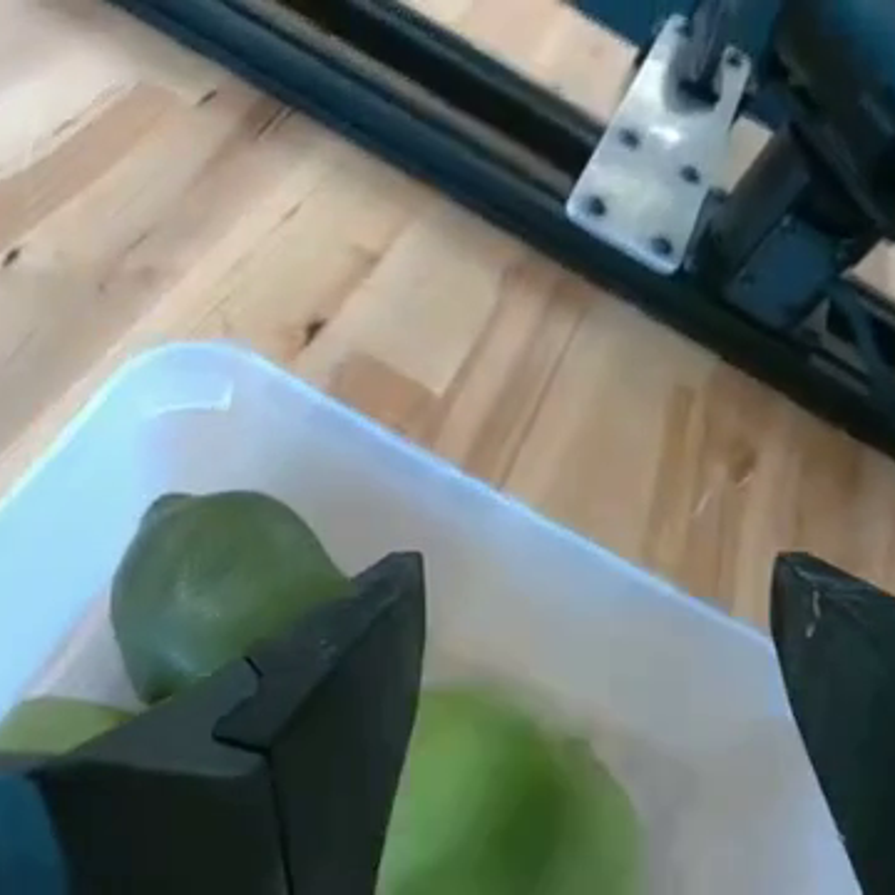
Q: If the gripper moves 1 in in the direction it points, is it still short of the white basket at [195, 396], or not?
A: Yes
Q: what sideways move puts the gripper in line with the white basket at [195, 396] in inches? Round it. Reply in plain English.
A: Just about 3 in left.
